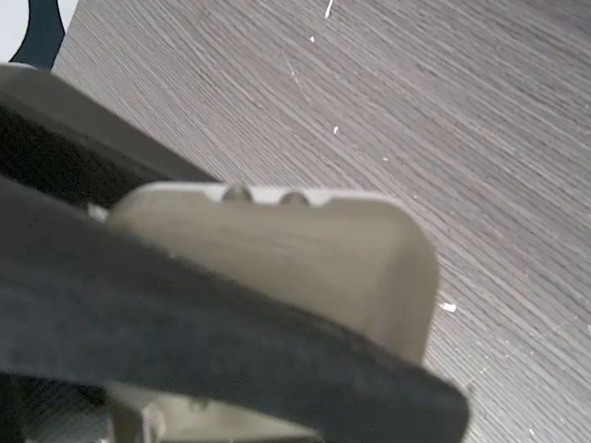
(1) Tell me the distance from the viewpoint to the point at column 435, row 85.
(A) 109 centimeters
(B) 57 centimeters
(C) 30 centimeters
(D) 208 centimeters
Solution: C
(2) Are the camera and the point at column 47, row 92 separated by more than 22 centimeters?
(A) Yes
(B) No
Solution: B
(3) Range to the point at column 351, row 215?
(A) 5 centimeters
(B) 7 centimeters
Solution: B
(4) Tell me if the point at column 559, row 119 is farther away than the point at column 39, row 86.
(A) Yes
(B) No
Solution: A
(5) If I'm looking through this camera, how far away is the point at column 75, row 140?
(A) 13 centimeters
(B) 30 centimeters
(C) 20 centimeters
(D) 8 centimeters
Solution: D
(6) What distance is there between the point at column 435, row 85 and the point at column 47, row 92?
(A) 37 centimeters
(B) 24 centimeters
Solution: B
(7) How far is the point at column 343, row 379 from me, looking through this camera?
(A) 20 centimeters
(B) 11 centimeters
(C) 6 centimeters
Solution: C
